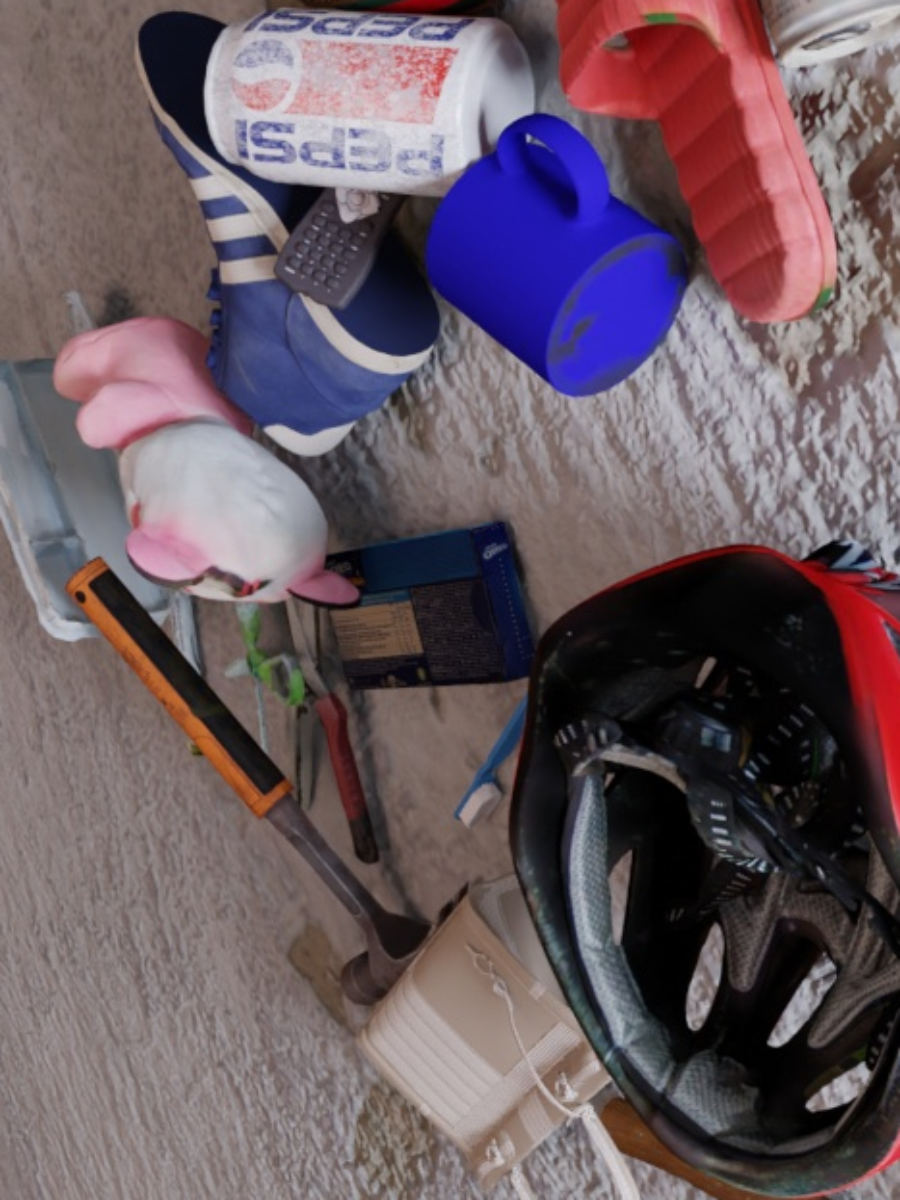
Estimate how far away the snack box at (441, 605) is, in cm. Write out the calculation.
Edges: (320, 615), (530, 615)
Real size parallel to the image plane ≈ 11.4 cm
Apparent size = 530 − 320 = 210 px
Focal length ≈ 1770 px
Distance = focal length × real size ÷ apparent size = 1770 × 11.4 ÷ 210 = 96.1 cm
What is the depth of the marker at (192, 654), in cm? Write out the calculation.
Edges: (176, 596), (200, 753)
Real size parallel to the image plane ≈ 10.6 cm
Apparent size = √((200 − 176)² + (753 − 596)²) = 159 px
Distance = focal length × real size ÷ apparent size = 1770 × 10.6 ÷ 159 = 118.0 cm
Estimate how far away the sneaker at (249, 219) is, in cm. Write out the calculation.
Edges: (140, 28), (423, 364)
Real size parallel to the image plane ≈ 23.4 cm
Apparent size = √((423 − 140)² + (364 − 28)²) = 439 px
Distance = focal length × real size ÷ apparent size = 1770 × 23.4 ÷ 439 = 94.3 cm
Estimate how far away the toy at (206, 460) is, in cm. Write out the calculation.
Edges: (129, 319), (255, 602)
Real size parallel to the image plane ≈ 17.1 cm
Apparent size = √((255 − 129)² + (602 − 319)²) = 310 px
Distance = focal length × real size ÷ apparent size = 1770 × 17.1 ÷ 310 = 97.6 cm
